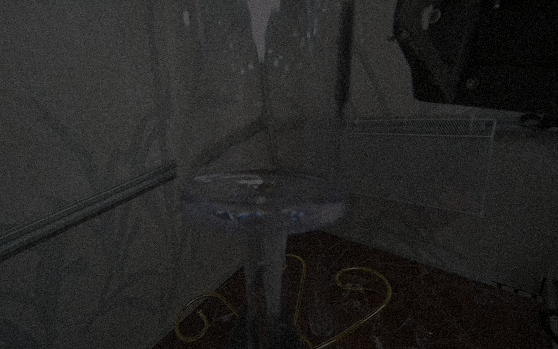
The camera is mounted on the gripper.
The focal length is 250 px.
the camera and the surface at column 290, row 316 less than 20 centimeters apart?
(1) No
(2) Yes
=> 2
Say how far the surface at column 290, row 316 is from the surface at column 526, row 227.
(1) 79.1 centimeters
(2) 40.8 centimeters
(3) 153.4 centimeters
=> 1
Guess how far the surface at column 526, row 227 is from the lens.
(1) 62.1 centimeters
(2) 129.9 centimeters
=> 1
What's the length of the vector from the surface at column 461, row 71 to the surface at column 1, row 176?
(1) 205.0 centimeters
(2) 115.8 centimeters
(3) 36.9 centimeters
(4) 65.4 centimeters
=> 4
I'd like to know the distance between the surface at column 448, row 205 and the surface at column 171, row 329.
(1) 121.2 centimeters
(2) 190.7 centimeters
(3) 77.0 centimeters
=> 3
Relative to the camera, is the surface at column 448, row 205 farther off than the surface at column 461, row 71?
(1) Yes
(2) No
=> 1
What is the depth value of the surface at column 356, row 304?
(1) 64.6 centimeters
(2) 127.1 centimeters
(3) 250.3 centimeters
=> 1
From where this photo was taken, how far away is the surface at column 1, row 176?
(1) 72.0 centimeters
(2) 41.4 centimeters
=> 2
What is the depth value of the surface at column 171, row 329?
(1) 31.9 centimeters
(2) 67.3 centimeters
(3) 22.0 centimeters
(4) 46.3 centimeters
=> 2
